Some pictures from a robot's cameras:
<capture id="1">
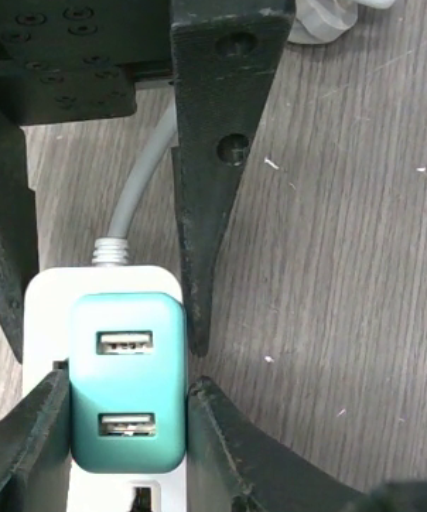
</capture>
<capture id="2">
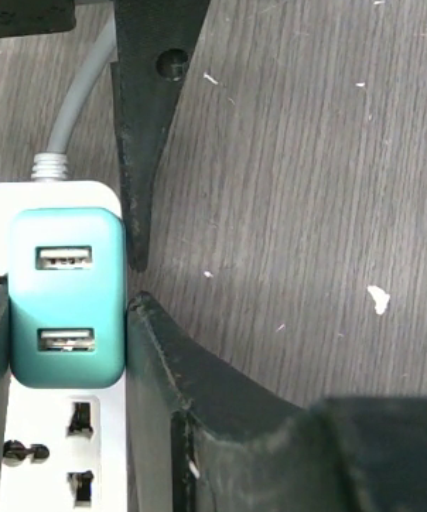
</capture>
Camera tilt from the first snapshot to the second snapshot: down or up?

down

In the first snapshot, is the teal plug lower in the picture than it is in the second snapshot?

yes

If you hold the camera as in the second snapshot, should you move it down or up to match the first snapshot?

up

